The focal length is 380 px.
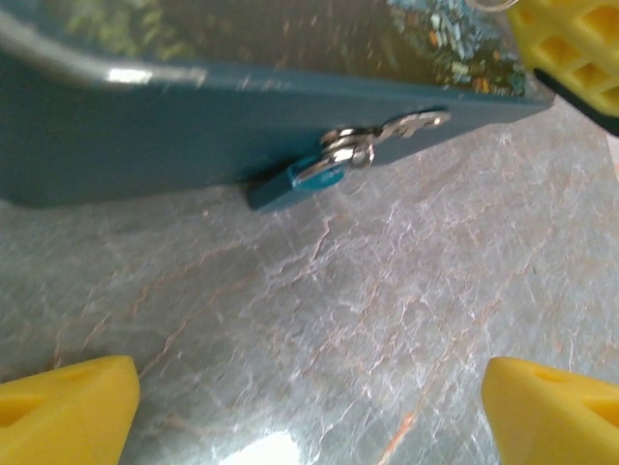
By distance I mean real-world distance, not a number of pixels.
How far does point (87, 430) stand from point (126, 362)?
0.056 feet

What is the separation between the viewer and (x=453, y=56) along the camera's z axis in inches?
3.64

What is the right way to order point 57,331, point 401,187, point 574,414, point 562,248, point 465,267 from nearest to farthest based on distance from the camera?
point 574,414 < point 57,331 < point 401,187 < point 465,267 < point 562,248

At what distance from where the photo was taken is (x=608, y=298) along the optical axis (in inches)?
15.56

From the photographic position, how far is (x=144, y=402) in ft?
0.339

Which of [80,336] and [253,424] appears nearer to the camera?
[80,336]

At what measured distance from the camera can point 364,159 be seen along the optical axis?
11.0cm

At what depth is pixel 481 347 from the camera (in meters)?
0.218

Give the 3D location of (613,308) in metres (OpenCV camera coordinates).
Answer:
(0.328, 0.080, 0.400)

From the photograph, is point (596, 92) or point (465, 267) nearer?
point (596, 92)

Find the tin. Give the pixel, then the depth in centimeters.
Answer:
[146, 127], 6.1 centimeters

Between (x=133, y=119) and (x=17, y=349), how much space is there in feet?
0.225

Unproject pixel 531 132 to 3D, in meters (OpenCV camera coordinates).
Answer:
(0.201, -0.090, 0.335)

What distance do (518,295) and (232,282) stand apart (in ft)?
0.722

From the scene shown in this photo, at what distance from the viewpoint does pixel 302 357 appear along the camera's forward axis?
0.455 feet

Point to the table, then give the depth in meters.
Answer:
[387,321], 0.171 meters

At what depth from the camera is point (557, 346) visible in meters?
0.289

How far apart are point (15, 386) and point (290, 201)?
9.1cm

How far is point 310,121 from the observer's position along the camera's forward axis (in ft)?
0.270
